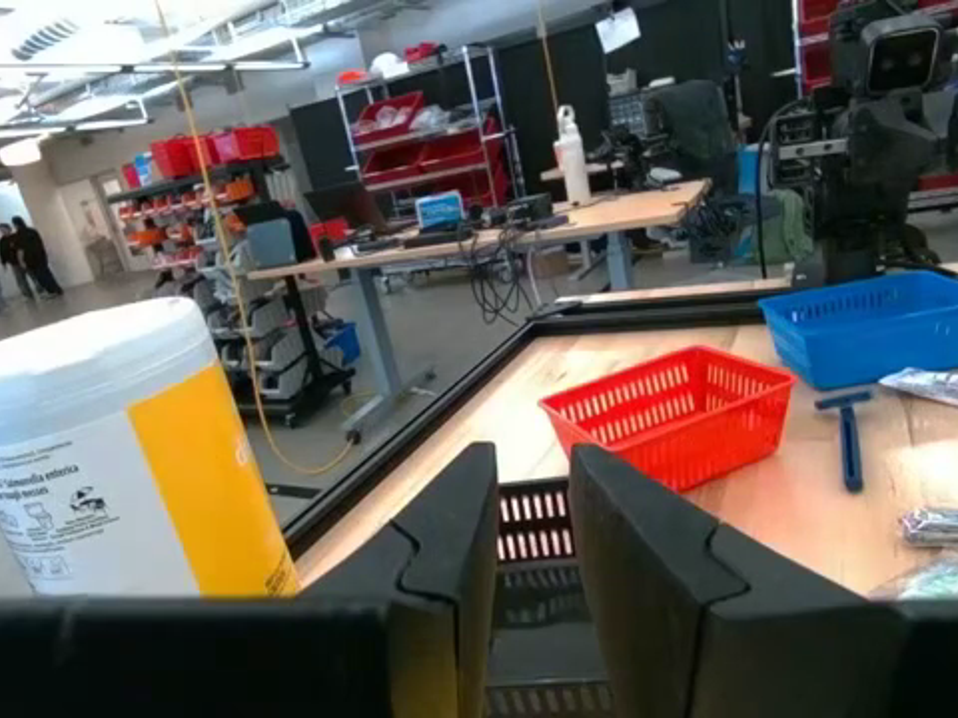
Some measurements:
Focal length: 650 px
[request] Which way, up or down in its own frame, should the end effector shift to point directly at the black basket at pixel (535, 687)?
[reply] Down.
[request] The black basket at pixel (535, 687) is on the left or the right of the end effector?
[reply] Right.
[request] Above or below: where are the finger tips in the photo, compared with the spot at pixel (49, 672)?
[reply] Above.
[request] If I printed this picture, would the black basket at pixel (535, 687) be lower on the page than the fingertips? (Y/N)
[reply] Y.
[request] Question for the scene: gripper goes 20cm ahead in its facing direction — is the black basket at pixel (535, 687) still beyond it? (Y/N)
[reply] N.
